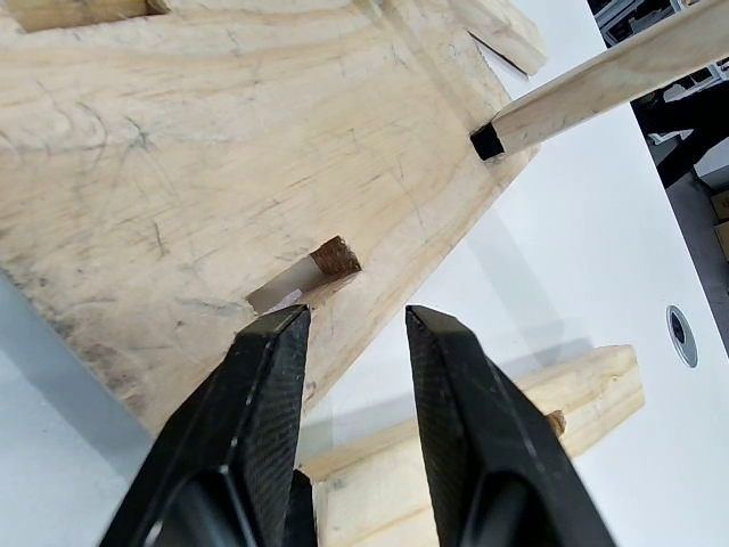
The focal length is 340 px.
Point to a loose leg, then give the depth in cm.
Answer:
[598, 398], 18.2 cm

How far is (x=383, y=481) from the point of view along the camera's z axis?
10.8cm

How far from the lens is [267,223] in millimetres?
111

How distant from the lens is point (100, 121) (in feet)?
0.29

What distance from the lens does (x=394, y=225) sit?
0.14 metres

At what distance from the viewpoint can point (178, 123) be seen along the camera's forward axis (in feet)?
0.34

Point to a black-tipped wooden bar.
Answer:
(615, 66)

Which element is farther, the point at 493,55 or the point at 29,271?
the point at 493,55

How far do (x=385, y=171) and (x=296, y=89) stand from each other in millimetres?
45

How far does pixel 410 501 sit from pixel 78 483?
0.10 meters

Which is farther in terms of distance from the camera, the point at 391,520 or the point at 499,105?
the point at 499,105

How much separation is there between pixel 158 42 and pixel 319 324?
0.328ft

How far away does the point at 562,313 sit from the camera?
22.8 centimetres

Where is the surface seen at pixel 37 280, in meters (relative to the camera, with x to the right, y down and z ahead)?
(-0.074, -0.004, 0.079)

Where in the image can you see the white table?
(592, 251)

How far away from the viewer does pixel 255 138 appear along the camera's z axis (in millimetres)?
116

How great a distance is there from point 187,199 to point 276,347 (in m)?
0.06

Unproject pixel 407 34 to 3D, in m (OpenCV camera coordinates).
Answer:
(0.024, -0.129, 0.171)

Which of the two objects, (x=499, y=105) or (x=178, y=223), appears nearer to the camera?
(x=178, y=223)

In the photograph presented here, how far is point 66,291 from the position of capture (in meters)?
0.08
